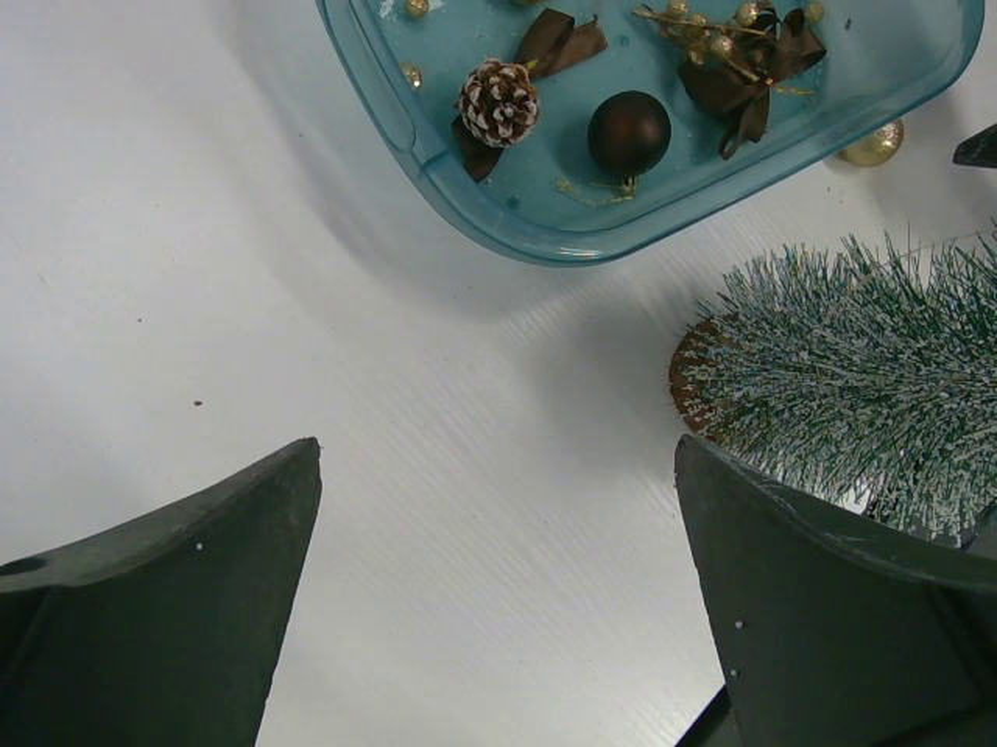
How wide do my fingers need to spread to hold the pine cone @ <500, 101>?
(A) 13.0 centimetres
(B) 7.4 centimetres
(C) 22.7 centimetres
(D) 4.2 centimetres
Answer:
D
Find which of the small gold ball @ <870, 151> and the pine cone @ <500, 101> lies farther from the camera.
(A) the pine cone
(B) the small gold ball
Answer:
B
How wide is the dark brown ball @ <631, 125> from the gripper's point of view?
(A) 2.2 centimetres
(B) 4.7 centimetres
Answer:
B
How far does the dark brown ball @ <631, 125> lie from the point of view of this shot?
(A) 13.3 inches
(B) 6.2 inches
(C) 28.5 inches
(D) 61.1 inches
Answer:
A
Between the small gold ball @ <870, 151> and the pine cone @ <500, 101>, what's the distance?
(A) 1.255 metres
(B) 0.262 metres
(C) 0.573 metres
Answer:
B
